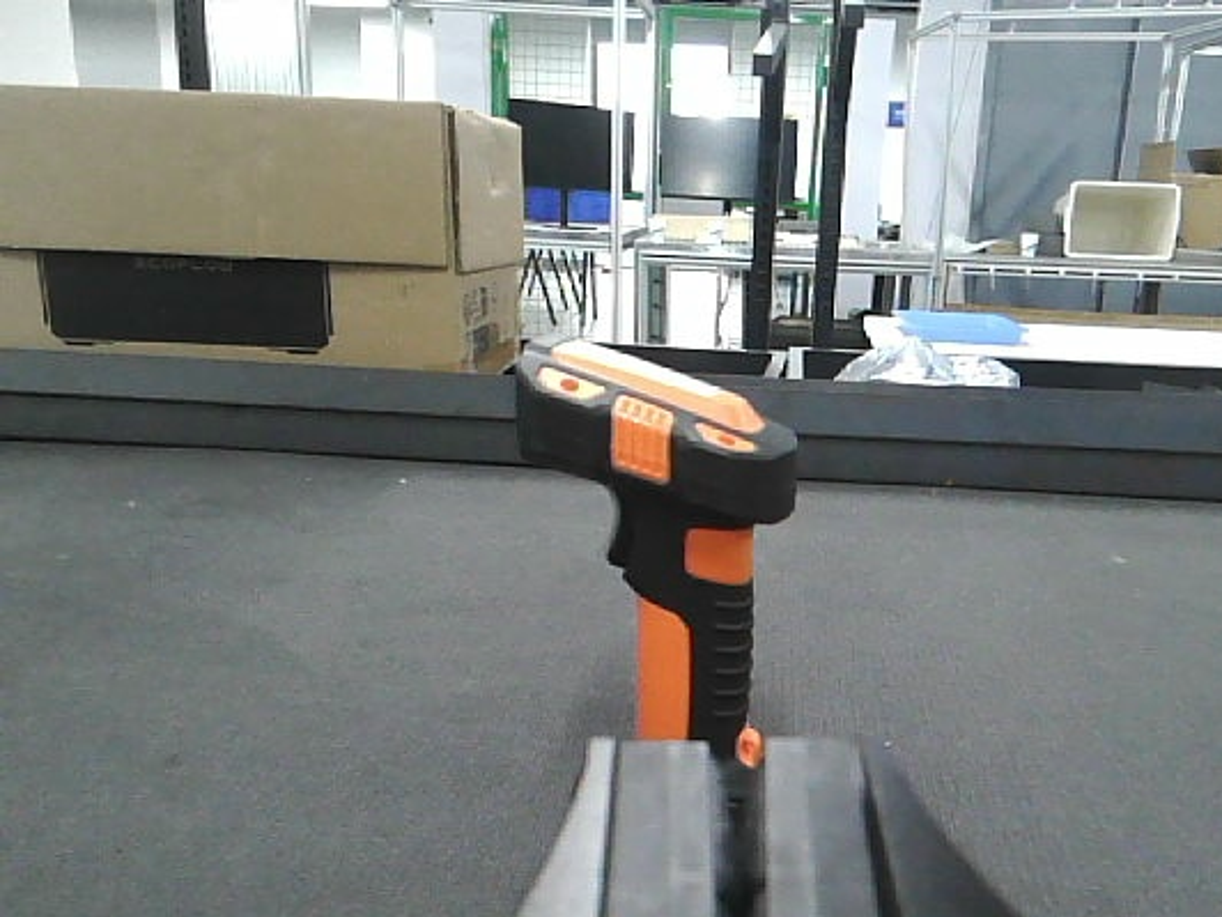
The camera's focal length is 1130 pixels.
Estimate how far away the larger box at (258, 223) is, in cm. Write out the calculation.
Real size ≈ 21.8 cm
Edges: (252, 357), (265, 97)
Size in pixels = √((265 − 252)² + (357 − 97)²) = 260 px
Depth = focal length × real size / size in pixels = 1130 × 21.8 / 260 = 94.7 cm
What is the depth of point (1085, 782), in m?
0.490
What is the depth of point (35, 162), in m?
0.953
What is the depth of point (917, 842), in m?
0.099
